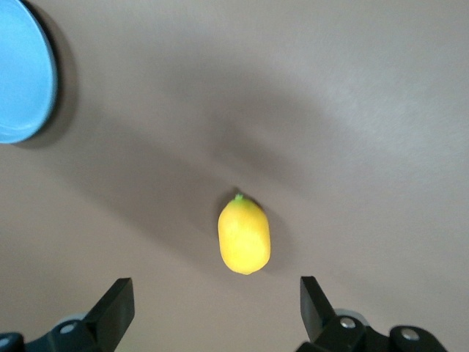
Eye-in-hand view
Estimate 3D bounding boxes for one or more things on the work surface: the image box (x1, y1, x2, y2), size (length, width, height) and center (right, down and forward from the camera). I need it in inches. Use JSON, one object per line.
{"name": "yellow lemon", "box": [218, 194, 270, 275], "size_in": [3.0, 2.0, 2.3], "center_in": [0.6, 2.4, 12.7]}

